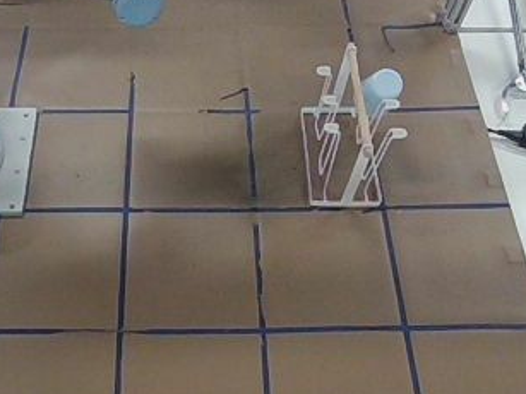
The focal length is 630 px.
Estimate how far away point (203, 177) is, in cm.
121.9
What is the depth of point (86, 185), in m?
1.212
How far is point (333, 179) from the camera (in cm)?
120.1
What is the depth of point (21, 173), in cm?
121.4
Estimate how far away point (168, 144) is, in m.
1.258
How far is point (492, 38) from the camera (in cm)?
150.1
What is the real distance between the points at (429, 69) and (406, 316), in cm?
58.5
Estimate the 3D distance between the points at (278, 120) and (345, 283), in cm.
37.7
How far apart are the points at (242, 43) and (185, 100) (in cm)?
20.4
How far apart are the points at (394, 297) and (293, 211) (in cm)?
23.7
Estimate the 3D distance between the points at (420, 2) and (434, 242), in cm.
63.5
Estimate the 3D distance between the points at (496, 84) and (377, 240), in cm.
56.8
